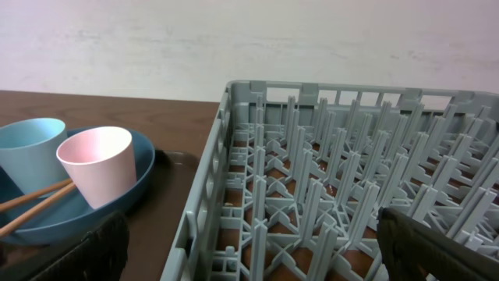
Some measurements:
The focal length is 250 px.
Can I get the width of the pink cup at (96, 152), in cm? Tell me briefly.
The pink cup at (96, 152) measures 7.2cm across.

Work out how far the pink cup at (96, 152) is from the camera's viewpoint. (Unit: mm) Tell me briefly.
In this image, the depth of the pink cup at (96, 152) is roughly 310mm.

